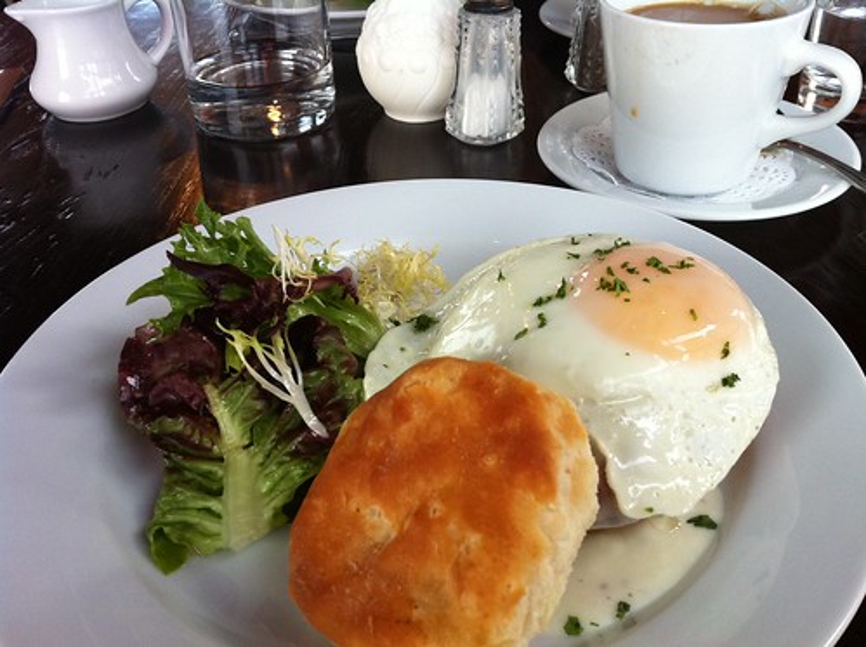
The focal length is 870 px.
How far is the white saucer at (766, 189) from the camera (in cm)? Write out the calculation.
Endpoints: (535, 142), (850, 185)
Actual size ≈ 14.4 cm
Apparent size = √((850 - 535)² + (185 - 142)²) = 318 px
Distance = focal length × actual size / apparent size = 870 × 14.4 / 318 = 39.4 cm
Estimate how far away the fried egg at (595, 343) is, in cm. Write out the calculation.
Endpoints: (387, 330), (719, 484)
Actual size ≈ 10.8 cm
Apparent size = √((719 - 387)² + (484 - 330)²) = 366 px
Distance = focal length × actual size / apparent size = 870 × 10.8 / 366 = 25.7 cm
